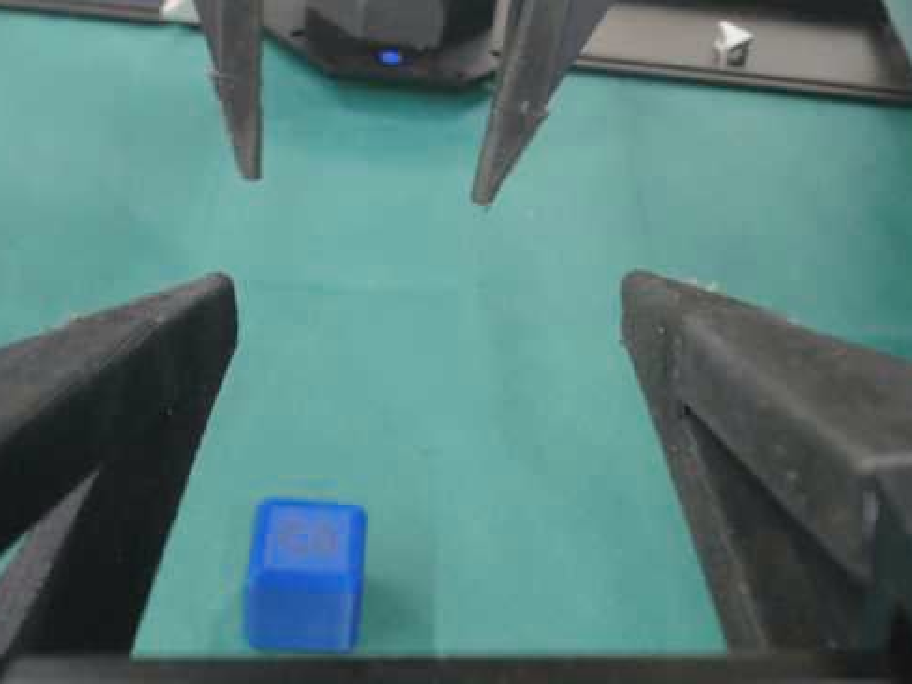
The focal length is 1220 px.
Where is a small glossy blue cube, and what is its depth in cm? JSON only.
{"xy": [311, 544], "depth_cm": 41.4}
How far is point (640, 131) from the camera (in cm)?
72.5
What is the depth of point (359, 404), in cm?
52.4
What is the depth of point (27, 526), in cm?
9.6
